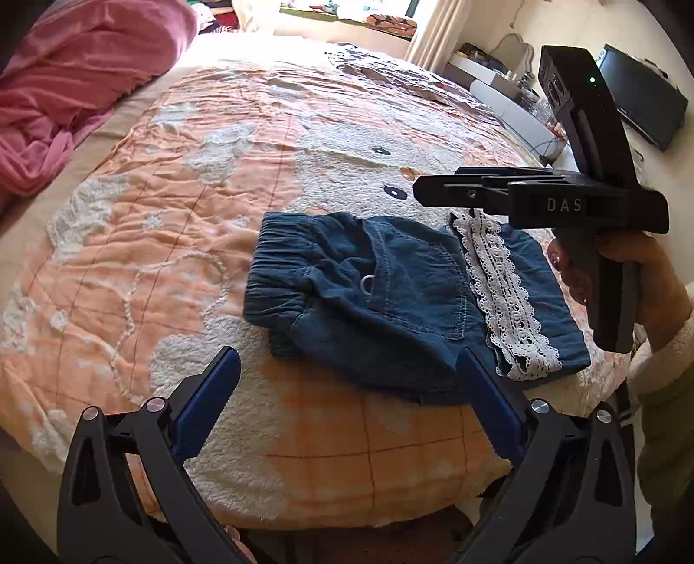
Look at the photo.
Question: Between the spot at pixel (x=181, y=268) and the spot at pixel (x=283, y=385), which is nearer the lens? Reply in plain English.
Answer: The spot at pixel (x=283, y=385), by the look of it.

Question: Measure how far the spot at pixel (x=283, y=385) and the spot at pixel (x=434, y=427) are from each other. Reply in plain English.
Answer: Estimated: 114 millimetres.

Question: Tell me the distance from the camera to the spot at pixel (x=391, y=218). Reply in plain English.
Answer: Around 253 millimetres.

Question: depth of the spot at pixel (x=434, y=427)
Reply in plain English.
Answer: Looks like 168 millimetres.

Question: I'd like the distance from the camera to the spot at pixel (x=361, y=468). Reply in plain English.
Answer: I'd estimate 142 millimetres.

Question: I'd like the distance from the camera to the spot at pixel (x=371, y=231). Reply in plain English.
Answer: I'd say 201 millimetres.

